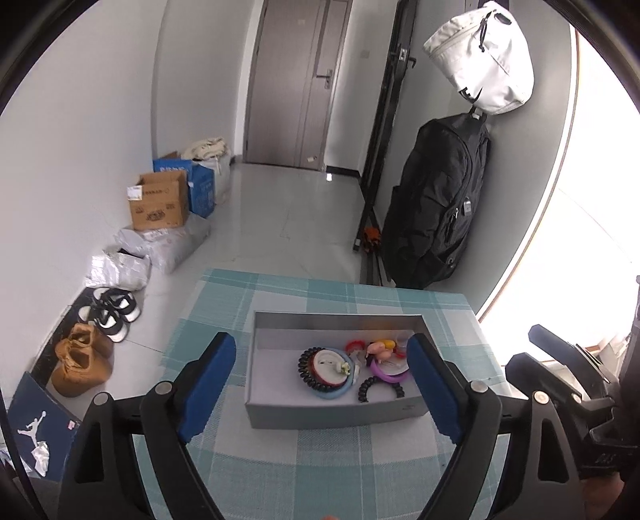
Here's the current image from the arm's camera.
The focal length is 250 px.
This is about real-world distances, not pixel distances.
Measured point to point, the spot at (268, 182) and the spot at (410, 381) are 77.7 inches apart.
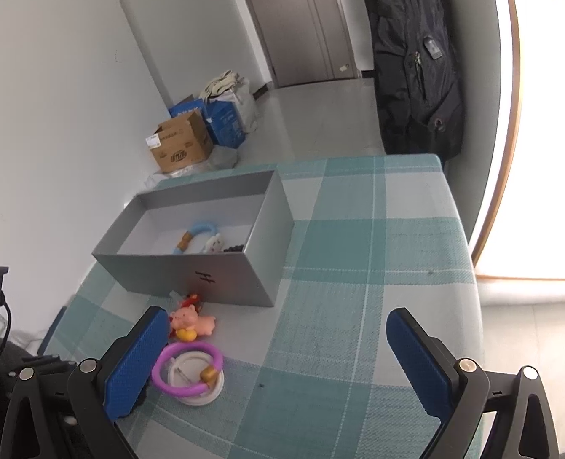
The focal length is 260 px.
Measured point to point, the spot at (243, 30) and the spot at (295, 177) are 95.1 inches apart.
